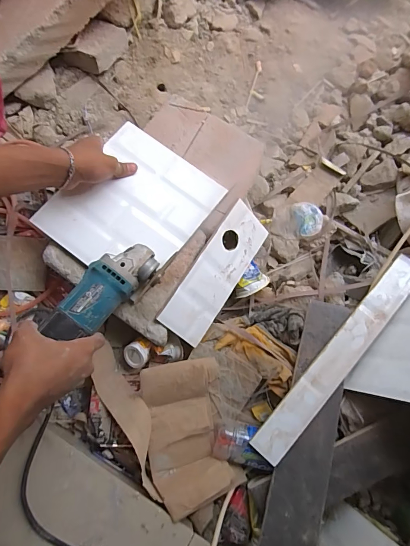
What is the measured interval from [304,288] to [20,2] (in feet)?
2.25

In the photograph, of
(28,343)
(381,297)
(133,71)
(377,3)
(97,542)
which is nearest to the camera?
(28,343)

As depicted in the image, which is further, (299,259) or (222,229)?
(299,259)

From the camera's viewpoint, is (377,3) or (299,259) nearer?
(299,259)

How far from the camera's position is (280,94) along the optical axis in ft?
2.55

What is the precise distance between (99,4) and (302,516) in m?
0.92

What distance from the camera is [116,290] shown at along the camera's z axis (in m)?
0.46

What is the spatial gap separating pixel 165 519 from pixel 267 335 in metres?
0.31

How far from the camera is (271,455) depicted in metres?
0.50

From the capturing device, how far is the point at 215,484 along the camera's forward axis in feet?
1.59

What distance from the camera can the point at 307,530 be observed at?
1.539 feet

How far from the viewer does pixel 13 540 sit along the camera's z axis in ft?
1.43

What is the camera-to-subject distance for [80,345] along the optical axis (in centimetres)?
41.6

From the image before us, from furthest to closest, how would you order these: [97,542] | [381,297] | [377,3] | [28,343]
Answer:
1. [377,3]
2. [381,297]
3. [97,542]
4. [28,343]

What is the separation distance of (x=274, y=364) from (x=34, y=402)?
0.36 metres

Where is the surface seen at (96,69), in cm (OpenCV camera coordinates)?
(-21.8, -40.5, 68.3)

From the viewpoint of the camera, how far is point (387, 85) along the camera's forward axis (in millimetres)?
760

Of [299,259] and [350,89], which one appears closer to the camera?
[299,259]

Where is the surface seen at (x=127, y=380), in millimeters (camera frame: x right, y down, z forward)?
(-132, 184, 565)

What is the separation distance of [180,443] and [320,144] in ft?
2.12

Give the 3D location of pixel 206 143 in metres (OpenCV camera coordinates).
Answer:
(0.001, -0.235, 0.627)

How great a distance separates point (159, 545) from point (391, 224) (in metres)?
0.65

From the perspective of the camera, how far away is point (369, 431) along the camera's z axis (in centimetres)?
50.8
